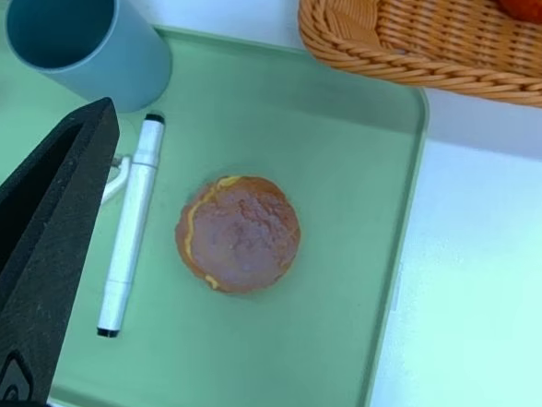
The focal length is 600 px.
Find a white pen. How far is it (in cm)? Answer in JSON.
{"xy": [136, 197], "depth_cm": 41.4}
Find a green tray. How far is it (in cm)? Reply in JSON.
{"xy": [235, 374], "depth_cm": 38.6}
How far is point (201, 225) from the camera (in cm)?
35.9
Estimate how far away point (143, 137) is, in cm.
42.5
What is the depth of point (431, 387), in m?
0.368
